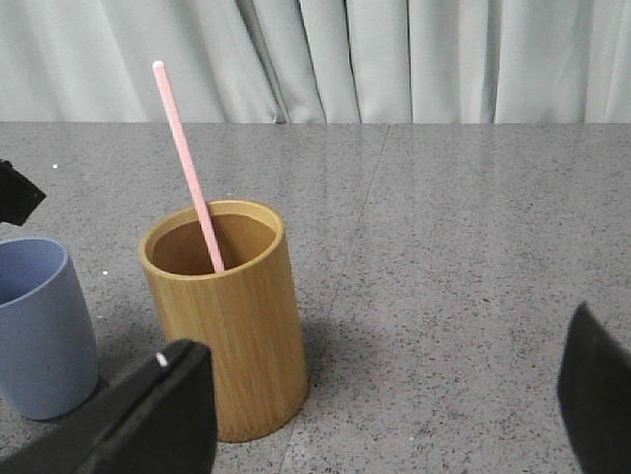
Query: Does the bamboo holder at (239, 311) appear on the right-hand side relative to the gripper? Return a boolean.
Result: false
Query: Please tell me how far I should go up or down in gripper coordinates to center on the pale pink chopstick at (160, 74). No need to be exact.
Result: 3 cm up
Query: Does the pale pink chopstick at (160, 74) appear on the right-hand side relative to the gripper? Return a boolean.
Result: false
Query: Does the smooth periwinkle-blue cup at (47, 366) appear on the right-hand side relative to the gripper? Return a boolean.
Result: false
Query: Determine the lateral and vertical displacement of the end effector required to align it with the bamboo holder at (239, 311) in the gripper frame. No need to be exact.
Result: 8 cm left; 9 cm down
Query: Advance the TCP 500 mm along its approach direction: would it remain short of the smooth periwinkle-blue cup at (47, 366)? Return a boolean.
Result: false
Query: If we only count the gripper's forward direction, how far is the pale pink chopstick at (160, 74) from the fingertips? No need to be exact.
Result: 26 cm
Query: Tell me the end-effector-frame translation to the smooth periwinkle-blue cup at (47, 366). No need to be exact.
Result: 21 cm left; 15 cm down; 21 cm forward
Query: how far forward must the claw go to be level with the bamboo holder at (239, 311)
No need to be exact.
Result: 18 cm
